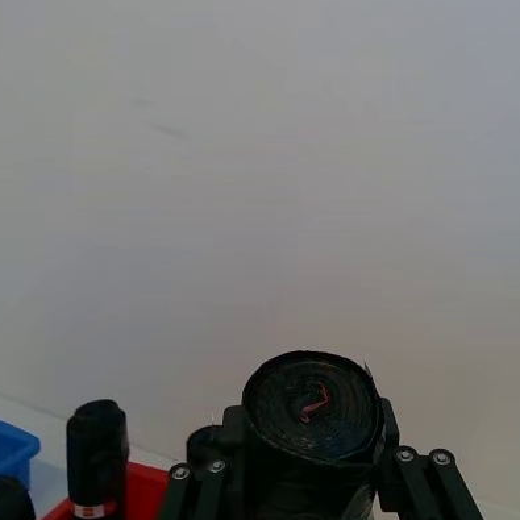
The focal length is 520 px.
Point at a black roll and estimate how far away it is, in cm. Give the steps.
Pixel: (311, 403)
Edges: (247, 443), (380, 435)
Size in the image = √((380 - 247)² + (443 - 435)²) = 133 px
Physical size ≈ 3.6 cm
Depth = focal length · physical size / size in the image = 520 · 3.6 / 133 = 14.1 cm
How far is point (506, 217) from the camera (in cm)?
37.5
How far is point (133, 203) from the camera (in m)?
0.49
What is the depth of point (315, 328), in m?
0.46
